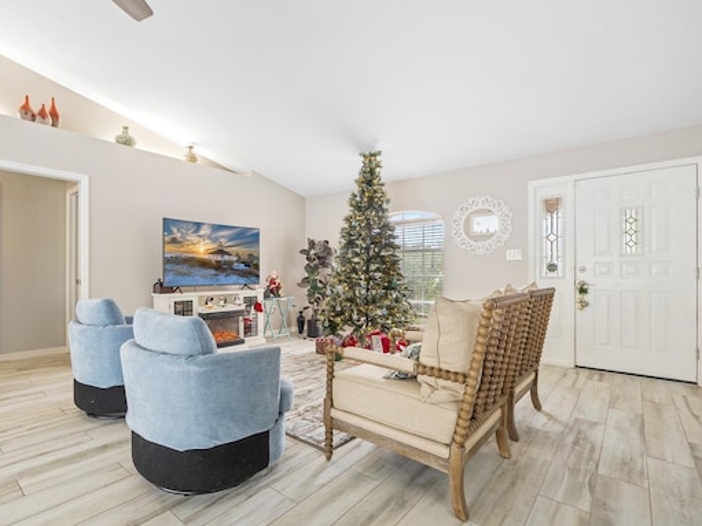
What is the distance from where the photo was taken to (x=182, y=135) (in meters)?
4.94

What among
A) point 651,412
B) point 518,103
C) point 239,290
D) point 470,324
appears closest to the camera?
point 470,324

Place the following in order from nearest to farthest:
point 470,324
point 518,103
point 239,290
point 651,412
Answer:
point 470,324
point 651,412
point 518,103
point 239,290

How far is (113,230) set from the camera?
13.9ft

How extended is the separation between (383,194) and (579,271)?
2.40 meters

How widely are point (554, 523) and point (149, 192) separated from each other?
5053mm

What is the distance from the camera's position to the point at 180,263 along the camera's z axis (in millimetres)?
4639

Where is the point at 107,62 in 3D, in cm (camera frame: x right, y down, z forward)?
(-252, -207, 355)

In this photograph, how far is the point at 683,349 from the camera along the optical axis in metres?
3.88

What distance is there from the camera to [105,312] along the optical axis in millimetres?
2549

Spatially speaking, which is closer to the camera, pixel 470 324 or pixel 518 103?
pixel 470 324

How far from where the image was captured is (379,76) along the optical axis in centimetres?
339

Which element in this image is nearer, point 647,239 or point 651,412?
point 651,412

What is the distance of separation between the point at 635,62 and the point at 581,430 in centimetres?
284

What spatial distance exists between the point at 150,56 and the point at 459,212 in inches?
158

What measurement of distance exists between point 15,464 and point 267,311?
3977 mm

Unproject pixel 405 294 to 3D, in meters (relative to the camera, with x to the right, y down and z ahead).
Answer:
(0.69, 0.42, 4.82)

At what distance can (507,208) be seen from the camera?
4742 mm

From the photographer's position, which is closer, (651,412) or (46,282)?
(651,412)

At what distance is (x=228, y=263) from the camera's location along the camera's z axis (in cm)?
521

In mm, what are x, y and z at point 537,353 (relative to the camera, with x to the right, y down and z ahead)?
(1432, 709, 2963)

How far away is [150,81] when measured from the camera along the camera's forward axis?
3.79 metres

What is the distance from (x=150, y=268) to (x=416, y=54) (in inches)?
157
